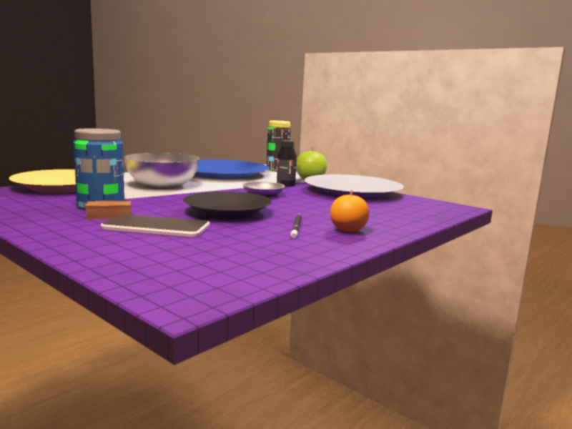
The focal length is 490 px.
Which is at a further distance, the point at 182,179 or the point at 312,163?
the point at 312,163

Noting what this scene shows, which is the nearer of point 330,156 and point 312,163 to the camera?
point 312,163

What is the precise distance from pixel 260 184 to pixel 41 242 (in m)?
0.499

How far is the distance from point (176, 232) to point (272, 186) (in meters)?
0.382

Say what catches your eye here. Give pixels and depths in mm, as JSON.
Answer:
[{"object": "jar", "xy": [274, 141], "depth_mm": 1319}, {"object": "phone", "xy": [156, 225], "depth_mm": 727}, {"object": "plate", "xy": [227, 203], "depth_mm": 904}]

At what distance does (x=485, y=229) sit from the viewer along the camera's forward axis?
1297 millimetres

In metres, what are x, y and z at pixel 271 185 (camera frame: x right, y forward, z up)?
(-0.032, 1.055, 0.062)

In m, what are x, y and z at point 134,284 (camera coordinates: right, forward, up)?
(-0.162, 0.524, -0.075)

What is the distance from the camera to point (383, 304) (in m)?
1.544

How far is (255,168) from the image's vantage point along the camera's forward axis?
1300mm

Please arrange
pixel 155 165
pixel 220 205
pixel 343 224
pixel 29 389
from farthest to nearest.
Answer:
pixel 29 389 > pixel 155 165 > pixel 220 205 > pixel 343 224

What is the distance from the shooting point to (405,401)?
1.543m

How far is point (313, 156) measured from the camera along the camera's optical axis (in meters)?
1.190

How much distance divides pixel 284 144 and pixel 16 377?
1.273 m

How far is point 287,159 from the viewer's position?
3.657 feet

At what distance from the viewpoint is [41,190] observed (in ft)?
3.072

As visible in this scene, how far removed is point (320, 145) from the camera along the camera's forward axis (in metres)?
1.616

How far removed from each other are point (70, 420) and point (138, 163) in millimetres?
926
